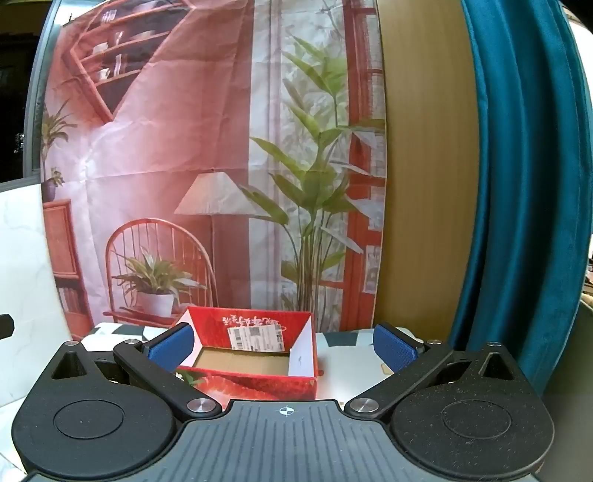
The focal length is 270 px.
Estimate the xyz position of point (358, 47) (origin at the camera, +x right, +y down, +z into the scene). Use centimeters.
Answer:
(23.5, -64.3, 65.0)

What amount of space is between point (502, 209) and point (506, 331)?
25.1 cm

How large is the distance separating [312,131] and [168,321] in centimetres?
78.3

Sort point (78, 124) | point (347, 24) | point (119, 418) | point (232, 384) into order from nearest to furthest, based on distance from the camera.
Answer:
point (119, 418) → point (232, 384) → point (347, 24) → point (78, 124)

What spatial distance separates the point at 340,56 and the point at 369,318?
0.836 m

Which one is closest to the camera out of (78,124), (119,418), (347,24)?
(119,418)

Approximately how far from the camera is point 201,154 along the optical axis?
754 millimetres

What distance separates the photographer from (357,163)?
752mm

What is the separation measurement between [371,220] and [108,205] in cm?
85.7

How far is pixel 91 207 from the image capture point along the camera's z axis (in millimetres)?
798

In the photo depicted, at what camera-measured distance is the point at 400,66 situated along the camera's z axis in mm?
643

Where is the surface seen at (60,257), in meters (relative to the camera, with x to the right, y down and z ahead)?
(-0.890, 0.005, 0.847)

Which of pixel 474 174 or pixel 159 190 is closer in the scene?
pixel 474 174

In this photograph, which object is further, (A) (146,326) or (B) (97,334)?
(A) (146,326)

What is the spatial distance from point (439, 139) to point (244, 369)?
81.9 cm

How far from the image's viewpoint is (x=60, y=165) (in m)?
0.754

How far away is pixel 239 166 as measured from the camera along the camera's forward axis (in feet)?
2.504

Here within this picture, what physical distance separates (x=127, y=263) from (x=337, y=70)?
91.9 centimetres

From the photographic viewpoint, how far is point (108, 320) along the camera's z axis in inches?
36.08

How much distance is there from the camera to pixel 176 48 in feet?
2.140

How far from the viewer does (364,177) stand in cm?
76.0

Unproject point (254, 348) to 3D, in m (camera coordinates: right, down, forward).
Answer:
(-0.068, 0.224, 0.652)

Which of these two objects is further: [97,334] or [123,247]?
[123,247]
